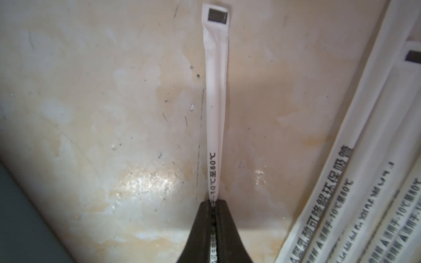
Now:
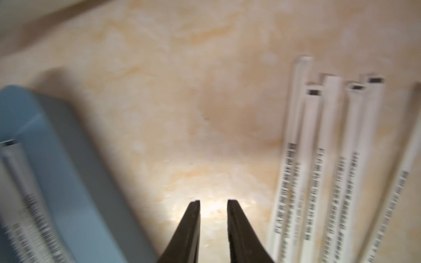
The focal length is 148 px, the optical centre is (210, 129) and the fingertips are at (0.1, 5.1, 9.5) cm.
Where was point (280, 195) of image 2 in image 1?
[305, 226]
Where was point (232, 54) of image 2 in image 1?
out of view
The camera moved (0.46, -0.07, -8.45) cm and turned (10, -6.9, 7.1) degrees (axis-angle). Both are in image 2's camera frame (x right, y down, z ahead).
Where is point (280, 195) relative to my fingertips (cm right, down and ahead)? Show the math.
Match in image 1: (305, 226)
Lens distortion: small
With the camera's turn undone = (305, 226) rotated by (-10, 6.9, -7.1) degrees = (367, 264)
Parallax in x = 367 − 280 = 87 px
Pixels from centre = 367 − 210 = 157 px
Depth = (focal length × move right − pixels from centre × move ahead) / parallax = (148 × 0.46 − 157 × (-8.45)) / 87 = (68.08 − (-1326.65)) / 87 = 1394.73 / 87 = 16.0 cm
Right of the camera ≈ 7.6 cm
Down from the camera ≈ 6.7 cm
Offset = (right, down, depth) − fingertips = (7.6, 6.7, 16.0) − (0.1, 5.1, 9.5) = (7.5, 1.6, 6.5) cm
Between the fingers? no
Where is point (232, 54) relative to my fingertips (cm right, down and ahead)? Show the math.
Match in image 1: out of view, so can't triangulate
Estimated depth ≈ 16.8 cm
Right of the camera ≈ 2.4 cm
Down from the camera ≈ -8.0 cm
Offset = (right, down, depth) − fingertips = (2.4, -8.0, 16.8) − (0.1, 5.1, 9.5) = (2.3, -13.1, 7.3) cm
Between the fingers? no
